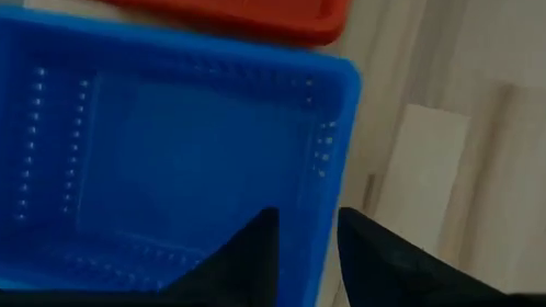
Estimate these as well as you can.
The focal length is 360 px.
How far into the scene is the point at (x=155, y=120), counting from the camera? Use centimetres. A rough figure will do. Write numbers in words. Twenty-two centimetres
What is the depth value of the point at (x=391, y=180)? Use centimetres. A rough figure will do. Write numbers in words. Twenty-three centimetres
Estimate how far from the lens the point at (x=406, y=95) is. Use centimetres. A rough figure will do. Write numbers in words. Twenty-three centimetres
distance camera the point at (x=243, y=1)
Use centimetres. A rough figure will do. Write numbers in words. Twenty-three centimetres
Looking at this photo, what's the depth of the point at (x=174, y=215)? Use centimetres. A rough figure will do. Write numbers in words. Twenty-two centimetres
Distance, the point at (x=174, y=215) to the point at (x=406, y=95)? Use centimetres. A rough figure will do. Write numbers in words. Seventeen centimetres
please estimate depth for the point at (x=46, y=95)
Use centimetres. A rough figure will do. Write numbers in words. Twenty centimetres
